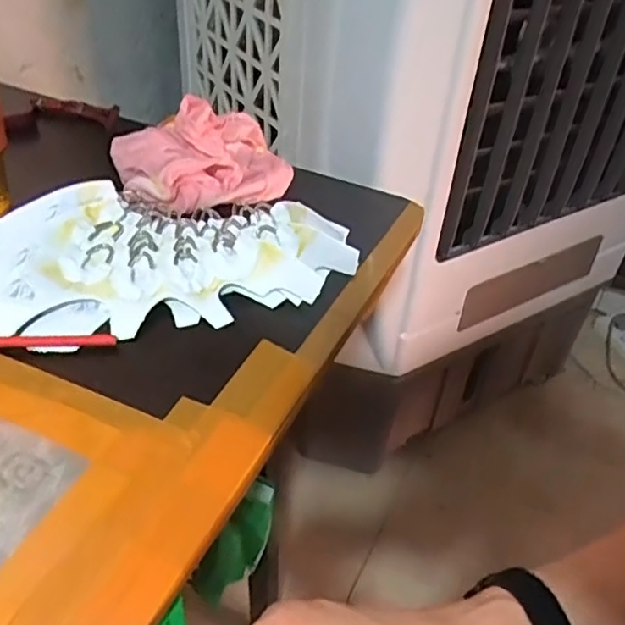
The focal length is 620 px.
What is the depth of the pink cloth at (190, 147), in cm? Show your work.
Opposite edges: (123, 191), (291, 165)
Actual size ≈ 14.6 cm
Size in the image = √((291 - 123)² + (191 - 165)²) = 170 px
Distance from the camera = focal length · actual size / size in the image = 620 · 14.6 / 170 = 53.2 cm
